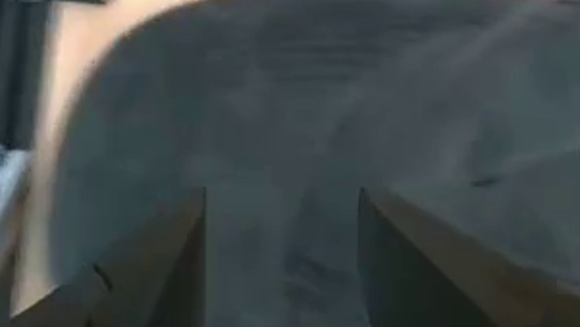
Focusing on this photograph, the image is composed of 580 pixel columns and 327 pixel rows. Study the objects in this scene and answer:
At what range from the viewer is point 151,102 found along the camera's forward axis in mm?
214

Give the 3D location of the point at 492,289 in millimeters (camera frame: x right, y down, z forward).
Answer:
(22, 14, 73)

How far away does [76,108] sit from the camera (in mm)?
218

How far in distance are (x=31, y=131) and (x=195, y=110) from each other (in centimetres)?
6.8

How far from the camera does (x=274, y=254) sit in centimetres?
21.3

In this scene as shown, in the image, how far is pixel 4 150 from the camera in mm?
231

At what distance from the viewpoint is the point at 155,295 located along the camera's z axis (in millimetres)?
65

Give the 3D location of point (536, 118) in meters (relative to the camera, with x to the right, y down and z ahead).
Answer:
(0.071, -0.014, 0.187)

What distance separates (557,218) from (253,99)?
0.101m

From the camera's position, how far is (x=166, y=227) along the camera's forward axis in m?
0.084

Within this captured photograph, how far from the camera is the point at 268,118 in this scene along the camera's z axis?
8.24 inches

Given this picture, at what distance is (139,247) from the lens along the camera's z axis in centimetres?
7.8

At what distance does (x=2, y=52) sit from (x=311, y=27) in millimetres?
117

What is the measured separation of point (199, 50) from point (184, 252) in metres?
0.143

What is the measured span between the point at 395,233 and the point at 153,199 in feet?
0.464

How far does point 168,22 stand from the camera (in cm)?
21.2

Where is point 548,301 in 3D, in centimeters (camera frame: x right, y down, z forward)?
(2.8, 1.5, 7.2)

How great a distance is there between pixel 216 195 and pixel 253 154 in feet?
0.060
